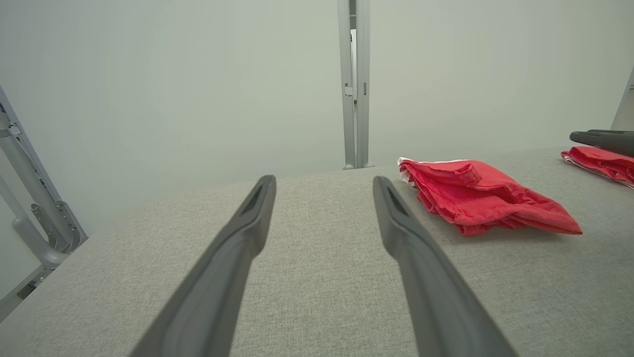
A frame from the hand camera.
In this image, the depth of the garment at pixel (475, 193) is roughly thirty centimetres.
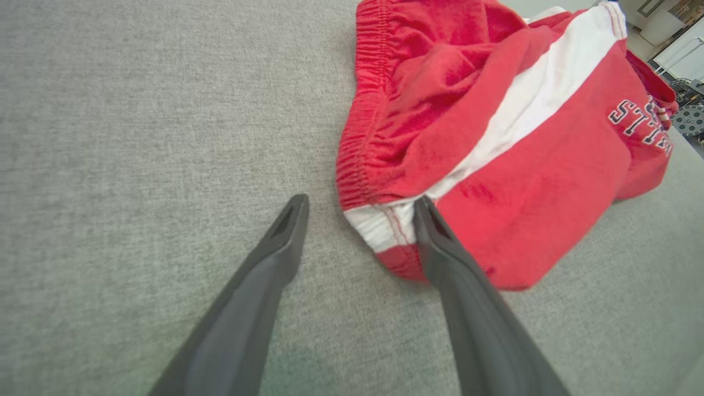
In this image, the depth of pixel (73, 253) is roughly eight centimetres.
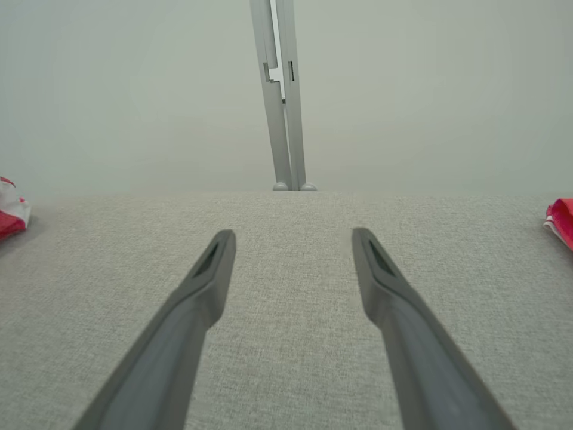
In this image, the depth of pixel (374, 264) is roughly nine centimetres.
